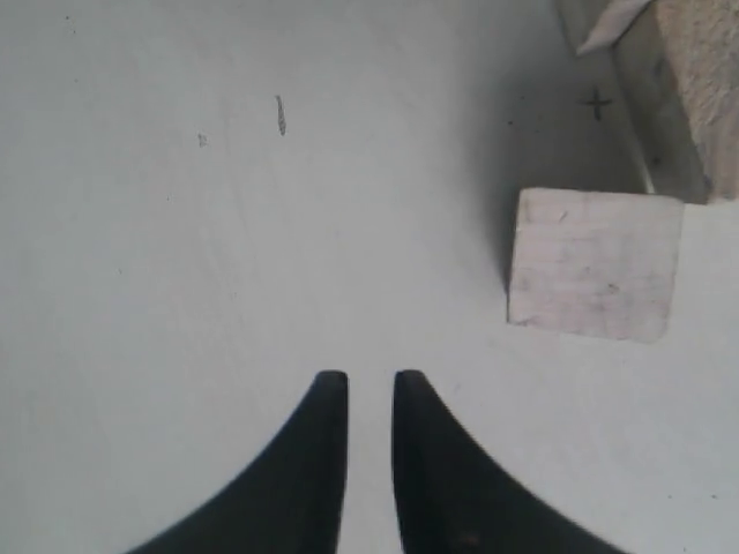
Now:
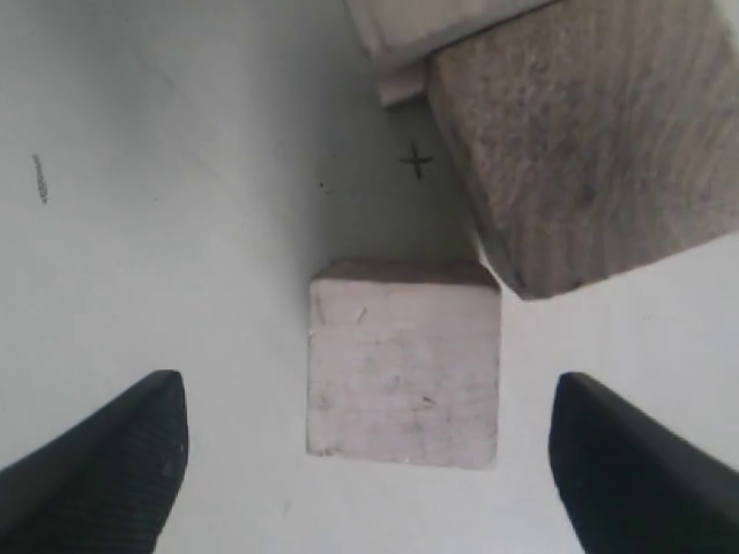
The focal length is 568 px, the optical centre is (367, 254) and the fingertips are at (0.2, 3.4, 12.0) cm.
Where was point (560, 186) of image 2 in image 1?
out of view
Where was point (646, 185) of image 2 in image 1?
out of view
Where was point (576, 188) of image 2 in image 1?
out of view
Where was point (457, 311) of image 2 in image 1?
[645, 216]
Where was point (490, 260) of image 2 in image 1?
[660, 187]
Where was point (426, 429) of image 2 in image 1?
[609, 310]
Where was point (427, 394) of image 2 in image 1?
[612, 282]
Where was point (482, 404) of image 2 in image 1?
[658, 291]
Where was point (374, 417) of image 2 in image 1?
[565, 297]
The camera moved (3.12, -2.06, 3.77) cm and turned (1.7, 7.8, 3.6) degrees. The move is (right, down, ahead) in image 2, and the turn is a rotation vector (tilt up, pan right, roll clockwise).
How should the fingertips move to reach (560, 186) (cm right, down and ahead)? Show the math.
Match in image 1: out of view, so can't triangulate
Estimated depth ≈ 10.2 cm
Right of the camera = (x − centre x) × depth ÷ focal length = (560 − 367) × 10.2 ÷ 568 = 3.5 cm
Down from the camera = (y − centre y) × depth ÷ focal length = (186 − 254) × 10.2 ÷ 568 = -1.2 cm
Offset = (right, down, depth) − fingertips = (3.5, -1.2, 10.2) − (0.2, 3.4, 12.0) = (3.3, -4.6, -1.8) cm
Would the fingertips close on that exact spot? no
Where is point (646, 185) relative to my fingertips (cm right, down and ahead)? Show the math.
Match in image 1: out of view, so can't triangulate
Estimated depth ≈ 10.1 cm
Right of the camera = (x − centre x) × depth ÷ focal length = (646 − 367) × 10.1 ÷ 568 = 5.0 cm
Down from the camera = (y − centre y) × depth ÷ focal length = (185 − 254) × 10.1 ÷ 568 = -1.2 cm
Offset = (right, down, depth) − fingertips = (5.0, -1.2, 10.1) − (0.2, 3.4, 12.0) = (4.8, -4.6, -1.9) cm
Would the fingertips close on that exact spot? no
